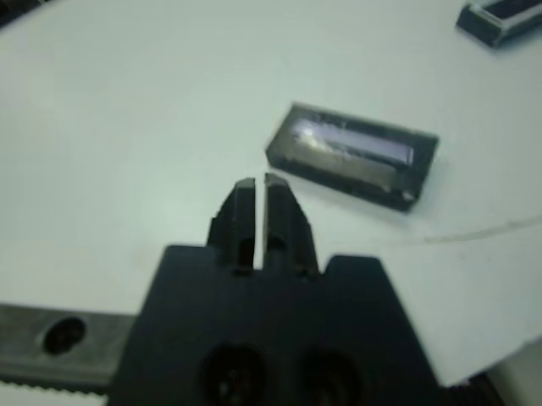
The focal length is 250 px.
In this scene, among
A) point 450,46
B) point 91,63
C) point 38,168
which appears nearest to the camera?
point 450,46

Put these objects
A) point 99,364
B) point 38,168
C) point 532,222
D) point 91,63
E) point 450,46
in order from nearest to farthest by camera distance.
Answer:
1. point 99,364
2. point 532,222
3. point 450,46
4. point 38,168
5. point 91,63

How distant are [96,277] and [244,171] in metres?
0.15

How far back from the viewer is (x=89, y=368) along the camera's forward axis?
0.04 meters

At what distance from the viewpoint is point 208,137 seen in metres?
0.24

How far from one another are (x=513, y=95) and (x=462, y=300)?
178mm

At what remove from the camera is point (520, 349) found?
0.441ft

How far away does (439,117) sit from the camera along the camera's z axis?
0.20 meters

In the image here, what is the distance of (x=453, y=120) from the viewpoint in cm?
19.9

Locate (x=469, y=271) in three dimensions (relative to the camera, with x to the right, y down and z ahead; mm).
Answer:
(135, 42, 156)

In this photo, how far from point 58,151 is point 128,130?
0.09 m

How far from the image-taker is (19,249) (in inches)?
9.25

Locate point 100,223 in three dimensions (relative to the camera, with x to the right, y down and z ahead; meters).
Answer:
(-0.142, 0.018, 0.227)

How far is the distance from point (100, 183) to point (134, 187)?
0.04 meters

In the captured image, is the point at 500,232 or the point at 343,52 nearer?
the point at 500,232

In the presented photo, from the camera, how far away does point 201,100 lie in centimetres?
26.6

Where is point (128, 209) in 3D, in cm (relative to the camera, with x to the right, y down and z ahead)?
(-11.7, 0.5, 22.8)

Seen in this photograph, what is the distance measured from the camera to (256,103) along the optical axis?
0.25 m

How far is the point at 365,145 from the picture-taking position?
7.01 inches

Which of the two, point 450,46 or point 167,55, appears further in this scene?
point 167,55

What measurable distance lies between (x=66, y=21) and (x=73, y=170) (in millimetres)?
336

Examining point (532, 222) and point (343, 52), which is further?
point (343, 52)

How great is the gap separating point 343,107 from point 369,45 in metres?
0.09
